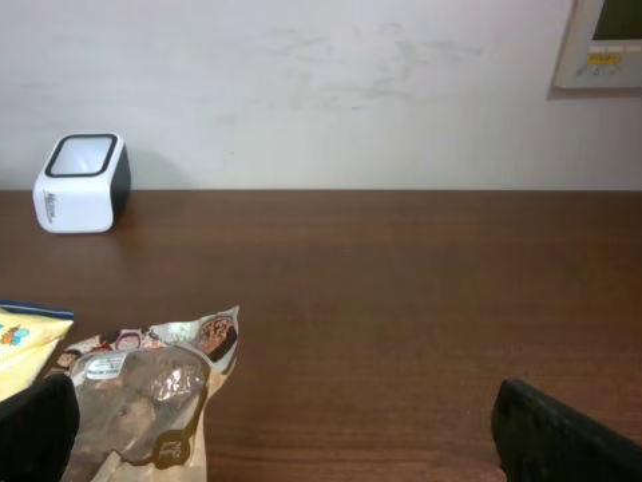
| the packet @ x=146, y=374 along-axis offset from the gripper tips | 15 centimeters. |
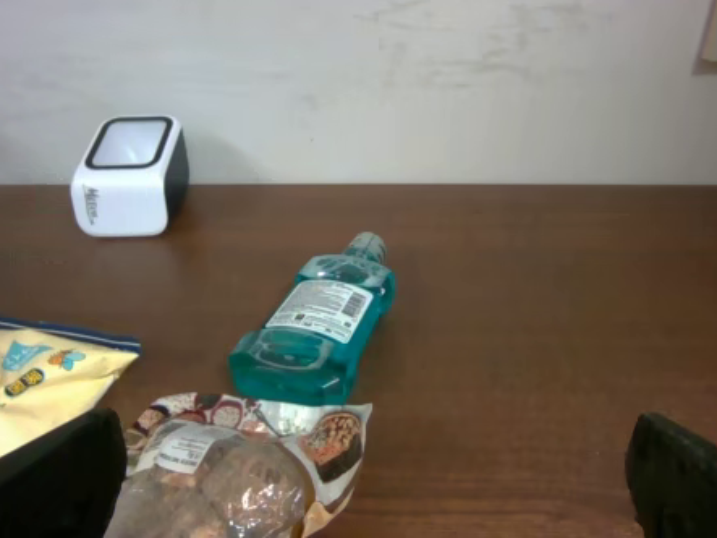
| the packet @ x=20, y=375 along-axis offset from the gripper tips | 17 centimeters. |
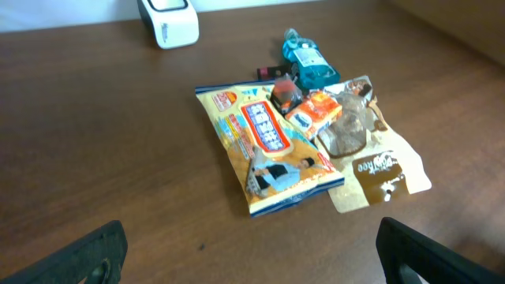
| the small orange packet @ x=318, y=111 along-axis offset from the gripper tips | 30 centimeters. |
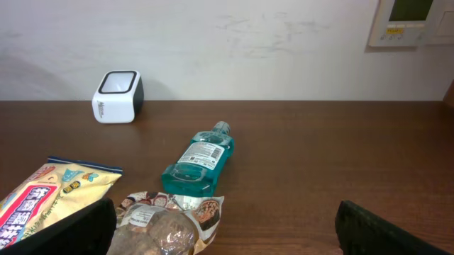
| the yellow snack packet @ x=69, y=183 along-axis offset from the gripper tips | 17 centimeters. |
